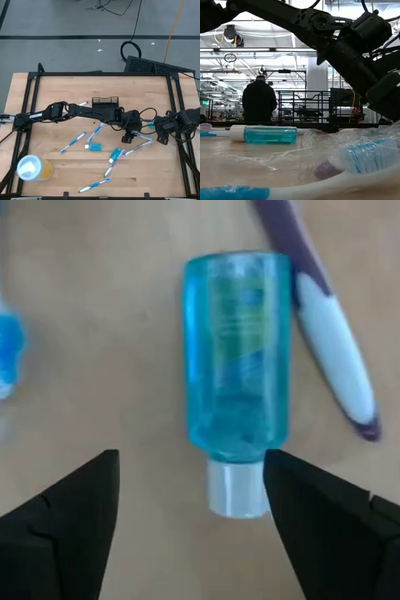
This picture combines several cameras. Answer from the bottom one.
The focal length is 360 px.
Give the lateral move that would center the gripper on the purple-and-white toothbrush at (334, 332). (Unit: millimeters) 53 millimeters to the right
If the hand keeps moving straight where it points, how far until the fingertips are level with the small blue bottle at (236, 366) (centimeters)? Around 1.8 centimeters
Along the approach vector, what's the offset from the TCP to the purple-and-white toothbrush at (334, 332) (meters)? Around 0.033 meters
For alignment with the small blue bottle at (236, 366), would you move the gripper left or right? Right
